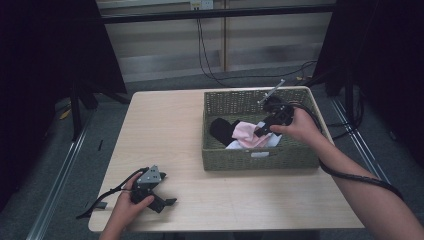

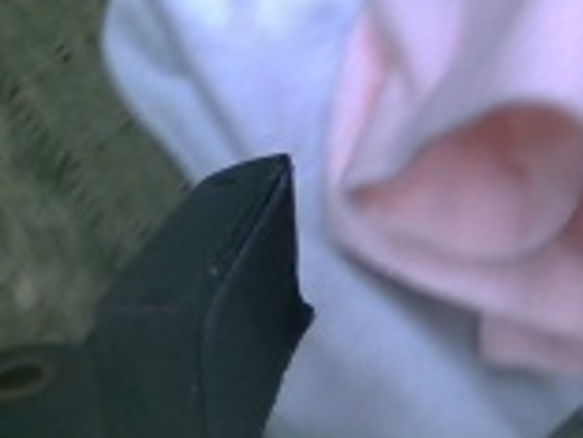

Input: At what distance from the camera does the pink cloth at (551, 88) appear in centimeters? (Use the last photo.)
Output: Approx. 12.2 cm.
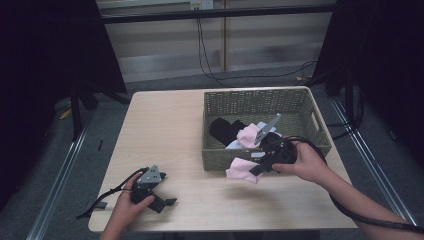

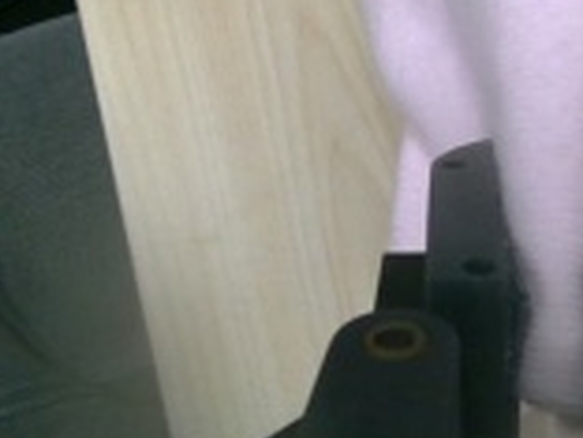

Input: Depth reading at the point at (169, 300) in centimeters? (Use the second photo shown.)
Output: Approx. 7.4 cm.
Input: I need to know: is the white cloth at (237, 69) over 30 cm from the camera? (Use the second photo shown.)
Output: No.
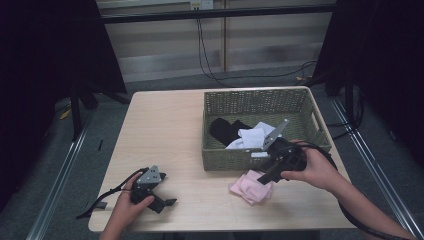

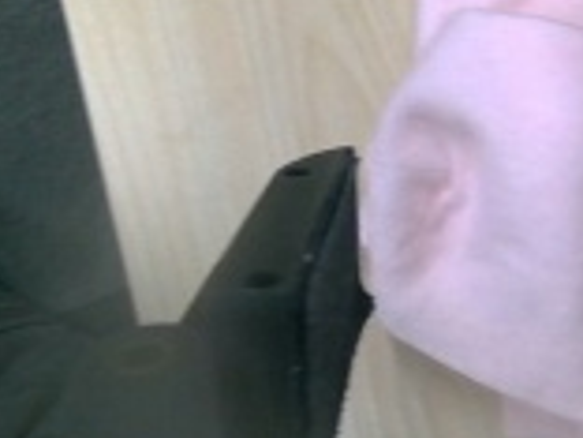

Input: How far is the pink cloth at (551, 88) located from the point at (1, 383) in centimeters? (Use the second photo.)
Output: Approx. 8.6 cm.
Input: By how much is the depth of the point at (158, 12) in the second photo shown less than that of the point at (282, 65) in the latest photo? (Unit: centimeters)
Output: 3.0 cm.
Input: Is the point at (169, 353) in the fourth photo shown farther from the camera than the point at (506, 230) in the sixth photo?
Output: Yes.
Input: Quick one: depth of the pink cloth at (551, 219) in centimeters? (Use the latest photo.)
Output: Approx. 16.5 cm.
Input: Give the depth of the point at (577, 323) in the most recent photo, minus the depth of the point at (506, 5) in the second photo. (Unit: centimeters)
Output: 3.1 cm.
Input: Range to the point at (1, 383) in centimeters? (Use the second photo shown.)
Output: Approx. 7.4 cm.
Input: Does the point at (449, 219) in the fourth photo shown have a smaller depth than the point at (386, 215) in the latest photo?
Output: Yes.
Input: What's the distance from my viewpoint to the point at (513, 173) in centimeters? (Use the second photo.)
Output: Approx. 15.3 cm.
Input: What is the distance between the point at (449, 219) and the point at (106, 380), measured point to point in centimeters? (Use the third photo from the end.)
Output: Approx. 32.5 cm.
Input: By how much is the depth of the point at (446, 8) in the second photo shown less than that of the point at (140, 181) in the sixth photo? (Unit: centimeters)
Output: 8.6 cm.
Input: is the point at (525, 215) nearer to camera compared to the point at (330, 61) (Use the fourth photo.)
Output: Yes.
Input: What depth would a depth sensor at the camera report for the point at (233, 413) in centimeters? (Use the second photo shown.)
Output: Approx. 8.1 cm.
